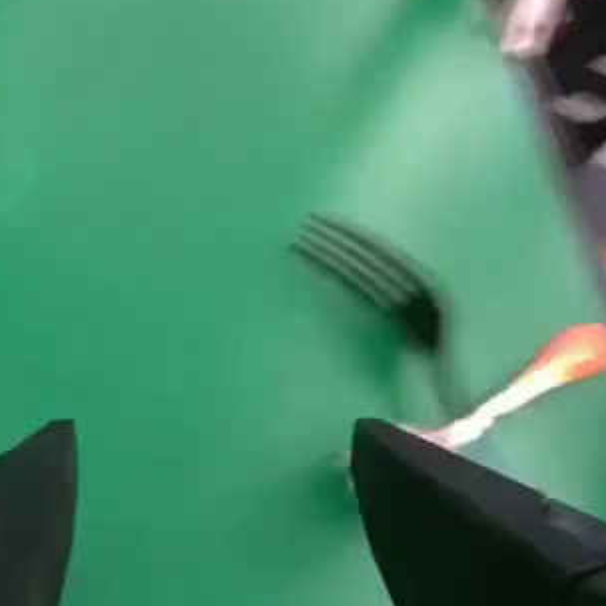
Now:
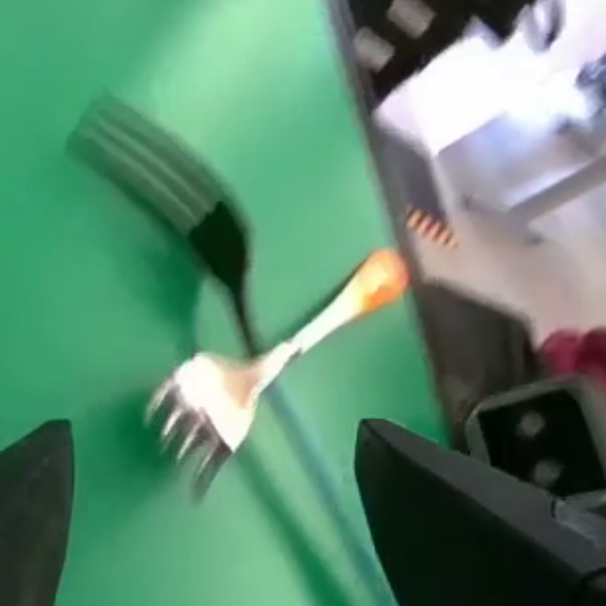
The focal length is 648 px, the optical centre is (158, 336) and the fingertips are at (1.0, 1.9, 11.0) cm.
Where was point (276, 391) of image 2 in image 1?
[488, 449]
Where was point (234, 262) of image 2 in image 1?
[432, 333]
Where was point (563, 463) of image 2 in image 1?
out of view
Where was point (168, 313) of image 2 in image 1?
[374, 380]
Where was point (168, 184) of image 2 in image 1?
[371, 274]
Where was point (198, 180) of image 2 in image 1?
[397, 269]
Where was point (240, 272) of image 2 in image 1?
[436, 342]
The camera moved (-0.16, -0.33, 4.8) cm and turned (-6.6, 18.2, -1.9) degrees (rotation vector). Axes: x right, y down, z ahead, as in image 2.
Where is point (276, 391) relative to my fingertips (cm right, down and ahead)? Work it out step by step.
Same point in image 1: (488, 449)
Lens distortion: small, but the shift is too small to rely on once the turn is undone
Depth by eye ~ 20.1 cm
Right of the camera = (x - centre x) * depth / focal length = (276 - 158) * 20.1 / 648 = 3.7 cm
Down from the camera = (y - centre y) * depth / focal length = (391 - 336) * 20.1 / 648 = 1.7 cm
Offset = (right, down, depth) - fingertips = (3.7, 1.7, 20.1) - (1.0, 1.9, 11.0) = (2.7, -0.2, 9.1) cm
Is that point where the fingertips would close? no
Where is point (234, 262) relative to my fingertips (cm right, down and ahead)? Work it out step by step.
Same point in image 1: (432, 333)
Lens distortion: small, but the shift is too small to rely on once the turn is undone
Depth by eye ~ 19.5 cm
Right of the camera = (x - centre x) * depth / focal length = (234 - 158) * 19.5 / 648 = 2.3 cm
Down from the camera = (y - centre y) * depth / focal length = (262 - 336) * 19.5 / 648 = -2.2 cm
Offset = (right, down, depth) - fingertips = (2.3, -2.2, 19.5) - (1.0, 1.9, 11.0) = (1.3, -4.1, 8.5) cm
Is that point where the fingertips would close? no
